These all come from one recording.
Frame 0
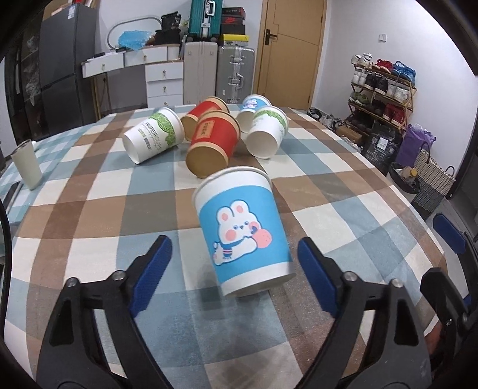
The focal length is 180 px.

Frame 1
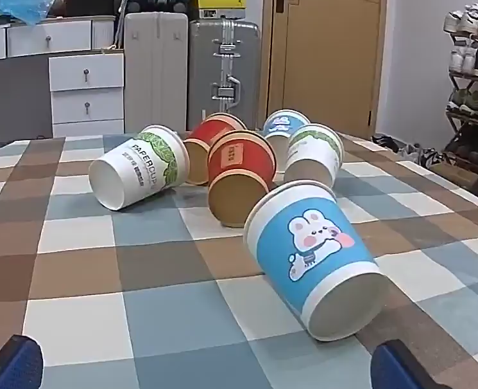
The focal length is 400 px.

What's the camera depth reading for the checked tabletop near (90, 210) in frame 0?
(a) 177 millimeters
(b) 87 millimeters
a
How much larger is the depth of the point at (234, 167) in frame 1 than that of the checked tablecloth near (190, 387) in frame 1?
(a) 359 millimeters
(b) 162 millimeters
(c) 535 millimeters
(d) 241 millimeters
b
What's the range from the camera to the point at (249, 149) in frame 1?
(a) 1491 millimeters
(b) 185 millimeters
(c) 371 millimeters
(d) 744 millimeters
c
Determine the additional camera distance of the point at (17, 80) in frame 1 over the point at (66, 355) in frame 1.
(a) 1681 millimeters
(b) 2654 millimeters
a
